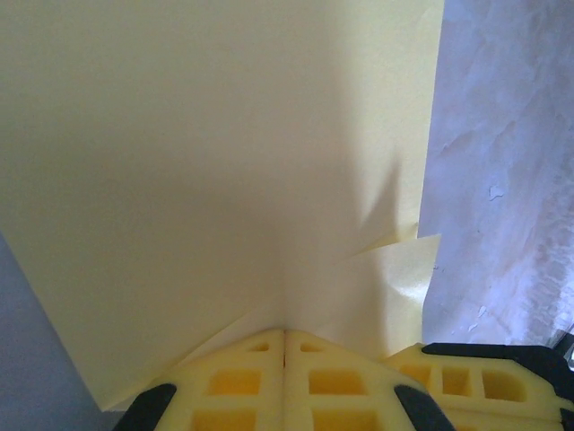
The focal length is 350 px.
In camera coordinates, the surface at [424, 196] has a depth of 11.9 cm.
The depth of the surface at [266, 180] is 7.6 cm.
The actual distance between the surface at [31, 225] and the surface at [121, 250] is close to 1.4 cm.
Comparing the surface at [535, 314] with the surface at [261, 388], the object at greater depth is the surface at [535, 314].
